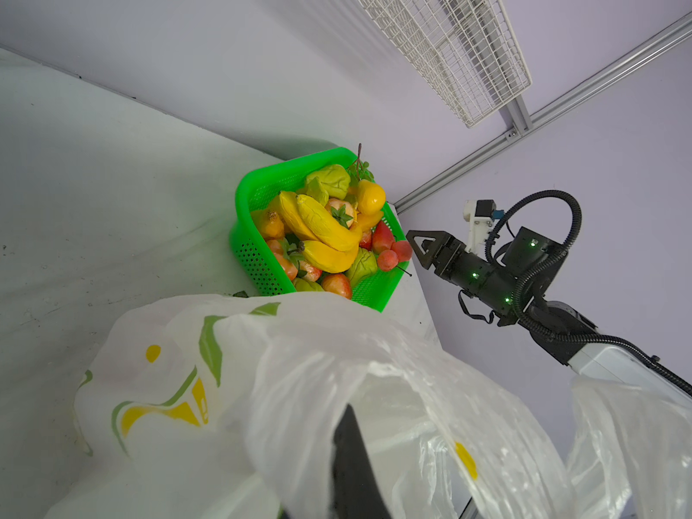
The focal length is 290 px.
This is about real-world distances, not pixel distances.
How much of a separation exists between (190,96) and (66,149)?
0.185m

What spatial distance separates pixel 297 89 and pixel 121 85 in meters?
0.250

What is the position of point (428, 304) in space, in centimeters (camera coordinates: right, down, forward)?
(25.0, 12.7, 90.0)

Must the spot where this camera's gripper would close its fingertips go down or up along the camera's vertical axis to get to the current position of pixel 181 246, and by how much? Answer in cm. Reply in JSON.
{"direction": "up", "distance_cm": 6.5}

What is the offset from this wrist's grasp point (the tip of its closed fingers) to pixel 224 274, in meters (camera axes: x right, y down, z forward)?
(-0.164, -0.030, 0.305)

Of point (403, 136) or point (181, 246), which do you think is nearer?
point (181, 246)

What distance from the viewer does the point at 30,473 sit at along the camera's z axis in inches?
8.57

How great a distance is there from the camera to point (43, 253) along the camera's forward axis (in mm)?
269

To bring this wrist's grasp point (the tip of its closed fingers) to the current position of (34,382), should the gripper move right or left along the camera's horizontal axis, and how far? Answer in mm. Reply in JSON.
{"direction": "left", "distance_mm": 254}

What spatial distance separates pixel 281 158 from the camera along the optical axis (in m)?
0.618

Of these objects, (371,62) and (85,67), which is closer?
(85,67)

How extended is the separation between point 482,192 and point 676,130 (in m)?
0.366

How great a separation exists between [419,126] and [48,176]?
0.633 metres

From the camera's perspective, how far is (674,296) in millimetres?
596

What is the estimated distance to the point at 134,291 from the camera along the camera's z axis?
313mm

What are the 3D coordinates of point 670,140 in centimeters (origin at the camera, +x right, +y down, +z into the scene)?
(65.9, -22.7, 60.8)

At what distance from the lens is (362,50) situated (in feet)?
1.499

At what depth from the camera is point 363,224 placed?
58.8cm

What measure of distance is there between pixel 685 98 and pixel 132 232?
3.278 feet

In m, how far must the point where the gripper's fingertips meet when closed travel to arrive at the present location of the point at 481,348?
0.824

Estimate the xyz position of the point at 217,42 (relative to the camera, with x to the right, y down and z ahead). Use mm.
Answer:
(-171, -272, 382)

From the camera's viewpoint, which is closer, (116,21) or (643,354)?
(116,21)

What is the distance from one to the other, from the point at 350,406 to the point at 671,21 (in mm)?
943

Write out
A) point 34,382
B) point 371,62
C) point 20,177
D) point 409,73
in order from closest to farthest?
point 34,382, point 20,177, point 371,62, point 409,73

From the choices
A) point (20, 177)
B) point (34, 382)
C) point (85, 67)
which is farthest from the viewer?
point (85, 67)

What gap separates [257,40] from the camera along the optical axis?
397 millimetres

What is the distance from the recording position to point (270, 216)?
390 mm
